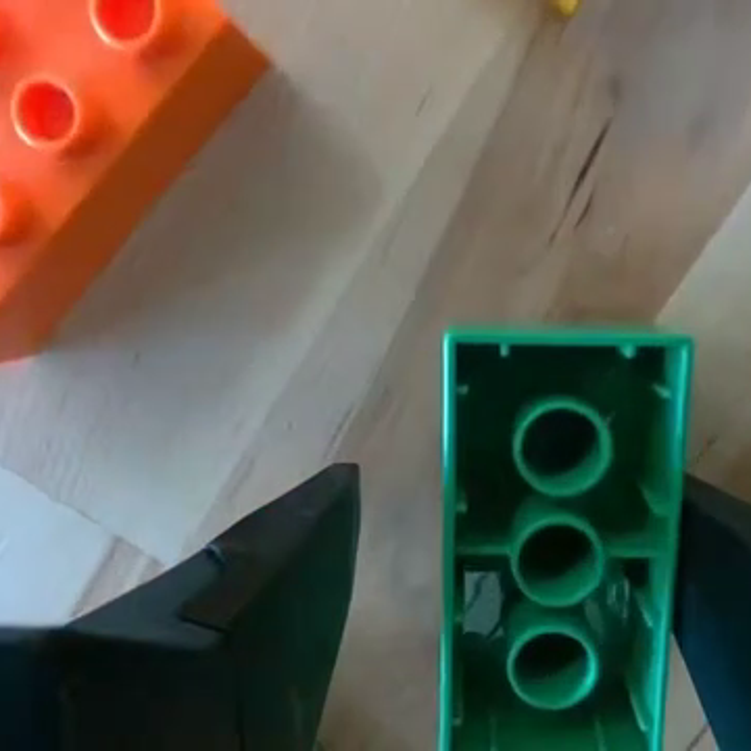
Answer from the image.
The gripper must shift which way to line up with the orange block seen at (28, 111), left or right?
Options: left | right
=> left
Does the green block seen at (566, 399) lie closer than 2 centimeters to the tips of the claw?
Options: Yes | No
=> No
